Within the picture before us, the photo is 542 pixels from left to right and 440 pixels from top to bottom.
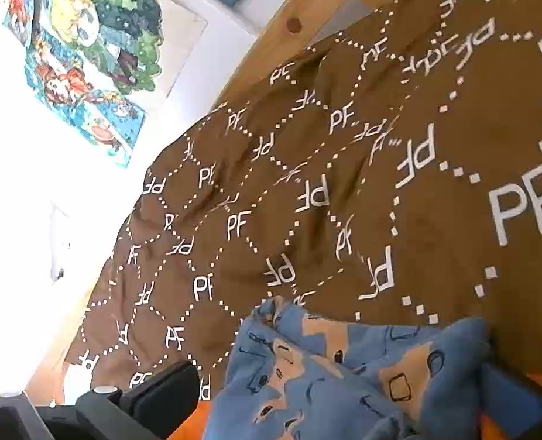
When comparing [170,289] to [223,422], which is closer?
[223,422]

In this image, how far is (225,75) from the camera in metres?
0.67

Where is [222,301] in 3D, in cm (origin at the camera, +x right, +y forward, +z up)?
(-4.8, 41.5, -7.7)

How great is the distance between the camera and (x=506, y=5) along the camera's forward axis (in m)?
0.19

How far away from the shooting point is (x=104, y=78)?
80.0cm

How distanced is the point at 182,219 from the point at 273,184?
0.479ft

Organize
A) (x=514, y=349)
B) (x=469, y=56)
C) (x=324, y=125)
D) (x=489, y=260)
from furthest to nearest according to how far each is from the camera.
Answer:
(x=324, y=125) > (x=469, y=56) > (x=489, y=260) > (x=514, y=349)

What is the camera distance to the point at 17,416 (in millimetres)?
74

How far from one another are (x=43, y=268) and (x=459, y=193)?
1.90 meters

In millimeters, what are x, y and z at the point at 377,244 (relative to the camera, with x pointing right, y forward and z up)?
(58, 234, -13)

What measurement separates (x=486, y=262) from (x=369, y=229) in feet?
0.32

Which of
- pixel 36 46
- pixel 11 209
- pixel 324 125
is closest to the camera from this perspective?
pixel 324 125

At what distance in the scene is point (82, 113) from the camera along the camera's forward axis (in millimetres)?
917

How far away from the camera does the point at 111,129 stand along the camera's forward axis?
2.983 feet

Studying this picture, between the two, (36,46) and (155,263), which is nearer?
(155,263)

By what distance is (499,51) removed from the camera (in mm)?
172

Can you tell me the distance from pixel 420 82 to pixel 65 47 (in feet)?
2.57

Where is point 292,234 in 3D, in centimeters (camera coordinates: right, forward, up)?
(1.7, 35.4, -1.2)

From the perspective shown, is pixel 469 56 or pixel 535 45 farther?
pixel 469 56

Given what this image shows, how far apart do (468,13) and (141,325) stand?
1.468 ft

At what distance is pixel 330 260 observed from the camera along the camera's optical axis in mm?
318

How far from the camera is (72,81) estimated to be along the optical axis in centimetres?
85.0

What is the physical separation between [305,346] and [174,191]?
1.183 feet
